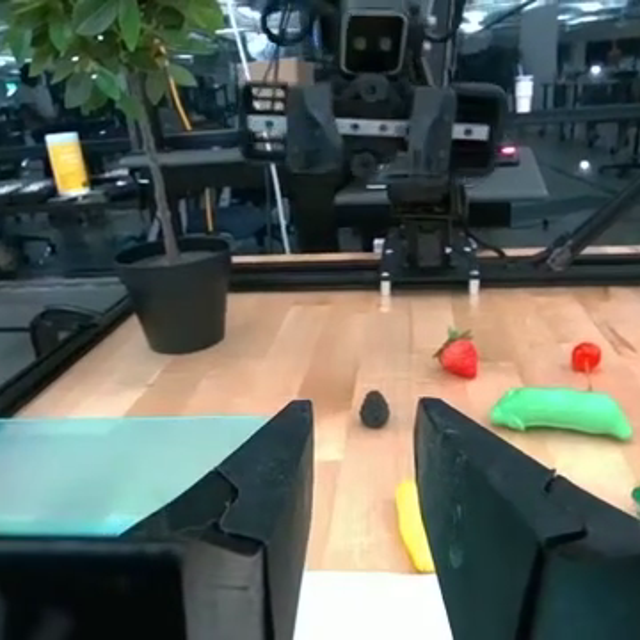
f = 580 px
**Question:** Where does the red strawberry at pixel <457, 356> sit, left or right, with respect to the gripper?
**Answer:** I'd say right.

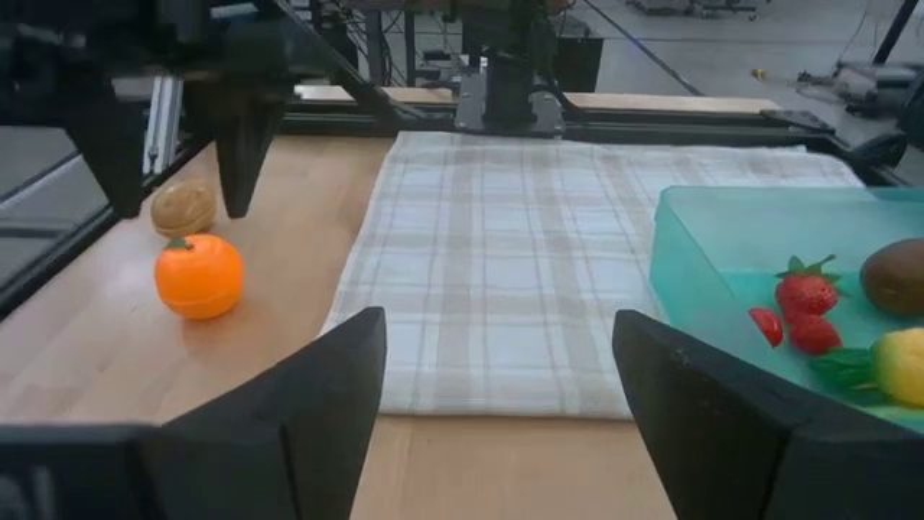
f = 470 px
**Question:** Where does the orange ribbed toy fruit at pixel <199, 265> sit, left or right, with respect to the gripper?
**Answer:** I'd say left.

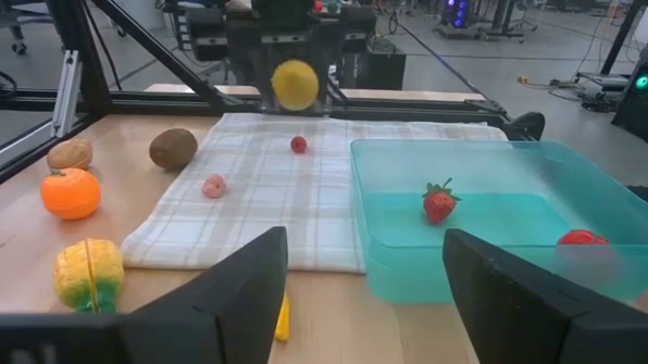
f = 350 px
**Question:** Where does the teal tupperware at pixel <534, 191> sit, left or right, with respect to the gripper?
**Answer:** I'd say right.

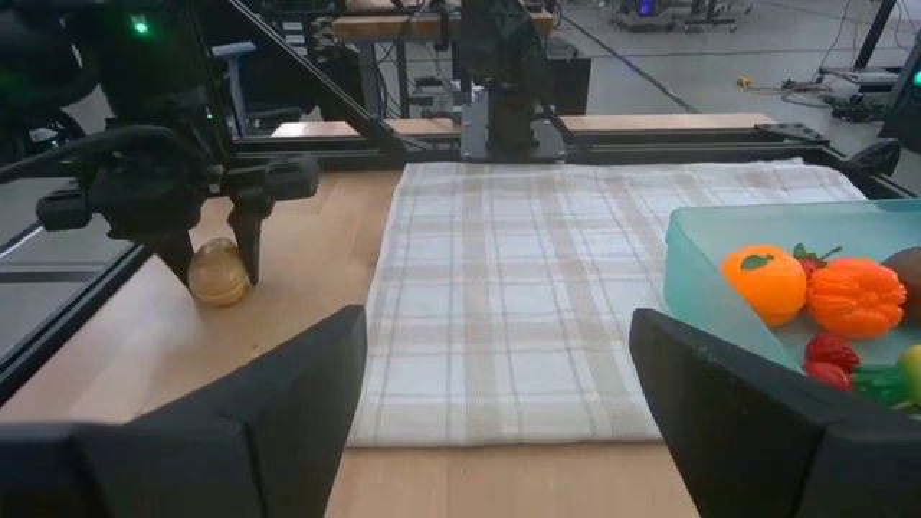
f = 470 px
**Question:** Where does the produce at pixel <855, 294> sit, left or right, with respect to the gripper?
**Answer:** I'd say right.

